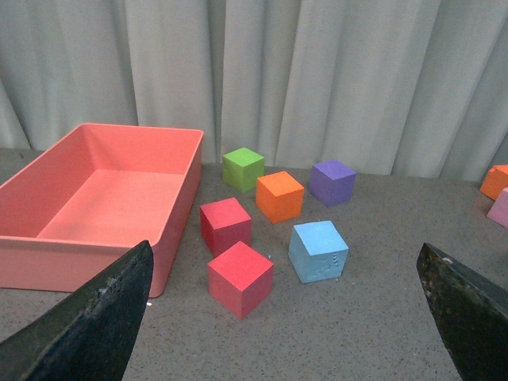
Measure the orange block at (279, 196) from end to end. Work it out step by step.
Real size ≈ 8.9 cm
Endpoints: (257, 202), (303, 190)
Size in the image = √((303 − 257)² + (202 − 190)²) = 48 px
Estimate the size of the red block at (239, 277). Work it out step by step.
Real size ≈ 7.9 cm
Endpoints: (217, 299), (261, 256)
Size in the image = √((261 − 217)² + (299 − 256)²) = 62 px
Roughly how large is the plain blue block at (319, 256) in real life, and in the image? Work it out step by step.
Real size ≈ 8.1 cm
Endpoints: (313, 222), (323, 278)
Size in the image = √((323 − 313)² + (278 − 222)²) = 57 px
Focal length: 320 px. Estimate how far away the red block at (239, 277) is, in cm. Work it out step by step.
Distance = focal length × real size / size in the image = 320 × 7.9 / 62 = 40.8 cm
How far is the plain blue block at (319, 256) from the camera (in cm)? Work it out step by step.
Distance = focal length × real size / size in the image = 320 × 8.1 / 57 = 45.5 cm
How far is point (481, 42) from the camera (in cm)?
56.2
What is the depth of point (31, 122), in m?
0.717
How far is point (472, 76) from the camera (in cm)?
59.1
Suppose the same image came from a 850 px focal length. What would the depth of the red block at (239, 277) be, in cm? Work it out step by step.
Distance = focal length × real size / size in the image = 850 × 7.9 / 62 = 108.3 cm
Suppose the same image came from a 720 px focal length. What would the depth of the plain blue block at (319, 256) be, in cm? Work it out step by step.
Distance = focal length × real size / size in the image = 720 × 8.1 / 57 = 102.3 cm
